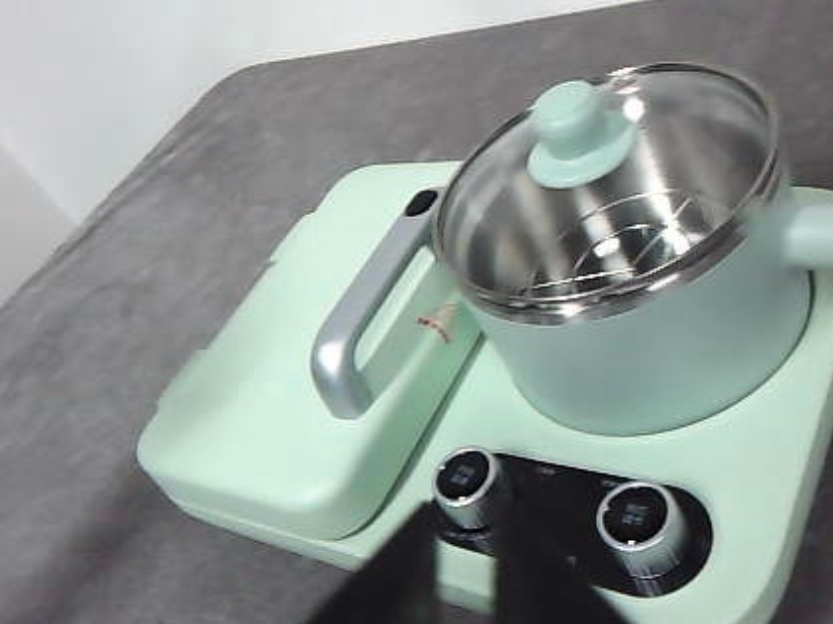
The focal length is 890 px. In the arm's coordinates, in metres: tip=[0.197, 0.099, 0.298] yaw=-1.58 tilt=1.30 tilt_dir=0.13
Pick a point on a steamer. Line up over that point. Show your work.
Steamer: at (645, 338)
Where the gripper would land: below the image
Error right in the image ≈ 0.006 m
Error up in the image ≈ 0.201 m
Image right, in the arm's axes = (cos(yaw), sin(yaw)) = (cos(-1.58), sin(-1.58)) = (-0.009, -1.000)
Image up, in the arm's axes = (-sin(yaw), cos(yaw)) = (1.000, -0.009)
Move = error right × image right + error up × image up = 0.006 × (-0.009, -1.000) + 0.201 × (1.000, -0.009) = (0.201, -0.008) m
New position = tip + move = (0.197, 0.099) + (0.201, -0.008) = (0.398, 0.091) m
Length of the move = √(0.201² + (-0.008)²) = 0.201 m
Lined up before moving (within 0.02 m)? 0.201 ≥ 0.02, so no
